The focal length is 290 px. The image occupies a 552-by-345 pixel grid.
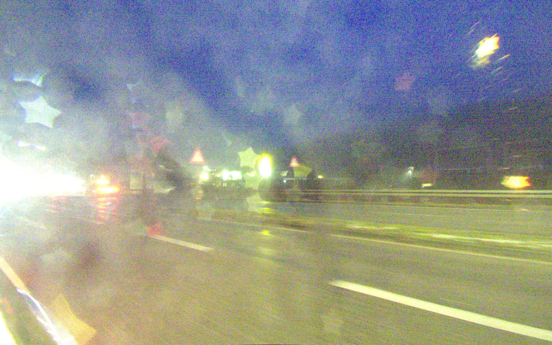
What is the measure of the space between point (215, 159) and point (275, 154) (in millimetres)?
6977

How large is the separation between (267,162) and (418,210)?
211ft

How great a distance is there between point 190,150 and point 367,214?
811 centimetres

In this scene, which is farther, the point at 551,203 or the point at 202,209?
the point at 551,203

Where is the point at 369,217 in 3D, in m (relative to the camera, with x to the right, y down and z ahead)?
(3.50, 1.60, 10.35)

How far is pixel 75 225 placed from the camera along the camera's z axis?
938 centimetres

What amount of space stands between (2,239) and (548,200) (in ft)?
71.2

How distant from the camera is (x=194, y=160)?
43.3 feet

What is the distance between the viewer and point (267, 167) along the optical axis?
7557 cm

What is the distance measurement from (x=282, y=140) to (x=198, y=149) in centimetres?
767

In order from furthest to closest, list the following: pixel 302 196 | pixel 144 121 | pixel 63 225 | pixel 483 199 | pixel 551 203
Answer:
1. pixel 302 196
2. pixel 483 199
3. pixel 551 203
4. pixel 63 225
5. pixel 144 121

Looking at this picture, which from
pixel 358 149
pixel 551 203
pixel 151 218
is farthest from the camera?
pixel 358 149

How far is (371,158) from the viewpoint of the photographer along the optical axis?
137ft

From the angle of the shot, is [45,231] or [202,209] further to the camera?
[202,209]

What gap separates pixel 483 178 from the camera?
18.0 meters

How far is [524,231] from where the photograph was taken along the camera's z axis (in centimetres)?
708

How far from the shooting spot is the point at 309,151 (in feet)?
64.4

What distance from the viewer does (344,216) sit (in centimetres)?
1068

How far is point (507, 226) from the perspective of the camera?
7.85 m

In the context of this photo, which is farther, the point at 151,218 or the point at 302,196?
the point at 302,196

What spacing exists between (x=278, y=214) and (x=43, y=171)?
6516cm

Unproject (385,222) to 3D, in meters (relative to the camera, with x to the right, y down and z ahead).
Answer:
(3.53, 1.55, 8.89)

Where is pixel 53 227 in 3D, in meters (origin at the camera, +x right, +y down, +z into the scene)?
(-6.96, 1.74, 9.17)
